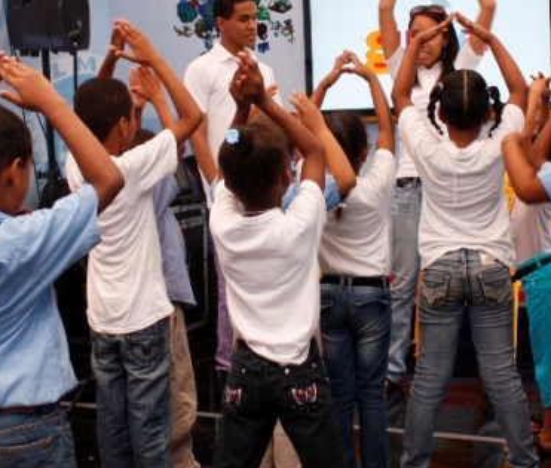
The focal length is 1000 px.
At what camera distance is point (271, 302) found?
2.43 metres

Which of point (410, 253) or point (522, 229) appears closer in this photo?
point (522, 229)

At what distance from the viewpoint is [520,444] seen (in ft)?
10.8

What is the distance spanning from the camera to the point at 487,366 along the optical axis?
3242 mm

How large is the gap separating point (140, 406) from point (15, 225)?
1249mm

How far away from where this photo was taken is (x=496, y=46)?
3130 mm

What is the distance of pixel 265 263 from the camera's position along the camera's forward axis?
242cm

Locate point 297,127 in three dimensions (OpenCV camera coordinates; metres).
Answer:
(0.05, -0.26, 2.47)

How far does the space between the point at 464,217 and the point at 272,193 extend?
931 millimetres

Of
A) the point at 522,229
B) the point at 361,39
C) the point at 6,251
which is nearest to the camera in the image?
the point at 6,251

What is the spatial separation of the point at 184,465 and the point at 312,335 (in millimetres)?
1360

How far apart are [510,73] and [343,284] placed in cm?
86

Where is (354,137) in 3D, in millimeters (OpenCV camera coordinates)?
(242, -297, 3080)

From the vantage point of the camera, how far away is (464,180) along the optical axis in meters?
3.10

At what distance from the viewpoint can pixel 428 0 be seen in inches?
231

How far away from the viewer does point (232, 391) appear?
2.47 m

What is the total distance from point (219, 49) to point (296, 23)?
7.18 feet

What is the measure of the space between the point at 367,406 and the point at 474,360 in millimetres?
2252

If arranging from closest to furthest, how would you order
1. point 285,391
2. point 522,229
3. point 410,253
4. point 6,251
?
point 6,251
point 285,391
point 522,229
point 410,253

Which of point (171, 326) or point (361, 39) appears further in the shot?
point (361, 39)

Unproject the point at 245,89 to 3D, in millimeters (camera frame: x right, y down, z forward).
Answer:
(-68, -334, 2336)

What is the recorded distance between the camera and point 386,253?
3.11 metres

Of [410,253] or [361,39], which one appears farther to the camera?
[361,39]
